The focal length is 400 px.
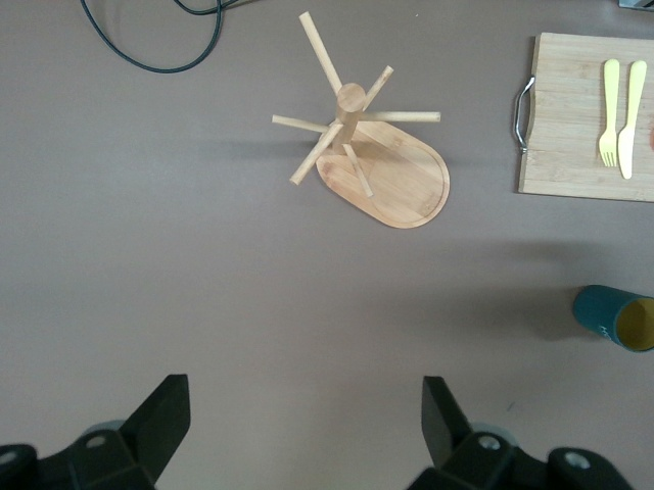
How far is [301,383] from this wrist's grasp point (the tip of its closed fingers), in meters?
0.521

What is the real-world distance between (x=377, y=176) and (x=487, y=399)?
0.418 metres

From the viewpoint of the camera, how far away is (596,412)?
0.669 meters

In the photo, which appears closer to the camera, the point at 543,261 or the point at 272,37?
the point at 272,37

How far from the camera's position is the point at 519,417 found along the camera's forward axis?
0.668 meters

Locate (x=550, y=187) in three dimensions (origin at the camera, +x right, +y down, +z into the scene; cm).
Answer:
(34.2, -9.7, 61.2)

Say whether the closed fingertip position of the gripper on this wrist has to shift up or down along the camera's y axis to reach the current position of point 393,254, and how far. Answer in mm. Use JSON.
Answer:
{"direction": "up", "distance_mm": 54}

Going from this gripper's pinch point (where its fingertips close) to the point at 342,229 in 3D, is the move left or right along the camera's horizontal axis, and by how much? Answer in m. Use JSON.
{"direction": "right", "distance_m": 0.030}

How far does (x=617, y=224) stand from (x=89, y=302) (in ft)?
2.846

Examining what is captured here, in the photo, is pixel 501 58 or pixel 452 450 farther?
pixel 501 58

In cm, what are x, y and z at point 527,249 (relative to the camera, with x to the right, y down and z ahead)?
(32.0, 0.0, 63.9)

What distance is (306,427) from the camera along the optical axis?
0.666 metres

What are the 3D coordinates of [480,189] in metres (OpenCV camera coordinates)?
(0.239, -0.095, 0.628)

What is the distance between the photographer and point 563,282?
2.117 ft

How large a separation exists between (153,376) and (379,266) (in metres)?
0.415

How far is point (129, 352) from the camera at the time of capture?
0.649 meters

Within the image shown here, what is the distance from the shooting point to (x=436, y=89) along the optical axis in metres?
0.611

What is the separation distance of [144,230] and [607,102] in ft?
2.432

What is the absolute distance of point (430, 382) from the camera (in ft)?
0.484

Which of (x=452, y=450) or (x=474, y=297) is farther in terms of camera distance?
(x=474, y=297)

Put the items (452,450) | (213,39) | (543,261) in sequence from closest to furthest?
1. (452,450)
2. (213,39)
3. (543,261)

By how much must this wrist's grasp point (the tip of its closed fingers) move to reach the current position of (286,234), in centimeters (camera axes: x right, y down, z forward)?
(-5.9, -8.6, 46.8)

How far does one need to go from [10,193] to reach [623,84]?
3.159 feet

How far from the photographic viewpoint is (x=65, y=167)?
0.618 meters

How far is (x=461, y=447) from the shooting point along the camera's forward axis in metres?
0.104

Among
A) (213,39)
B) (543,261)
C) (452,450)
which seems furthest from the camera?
(543,261)

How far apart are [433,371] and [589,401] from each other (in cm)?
27.3
